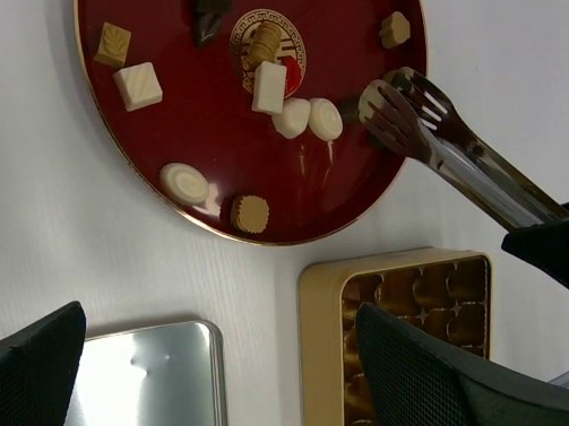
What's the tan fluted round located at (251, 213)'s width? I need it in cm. approx. 3.0 cm
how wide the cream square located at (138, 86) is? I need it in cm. approx. 2.7 cm
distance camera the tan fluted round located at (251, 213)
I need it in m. approx. 0.338 m
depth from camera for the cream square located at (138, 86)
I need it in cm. approx. 29.7 cm
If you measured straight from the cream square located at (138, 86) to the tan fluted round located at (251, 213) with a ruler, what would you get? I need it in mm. approx. 120 mm
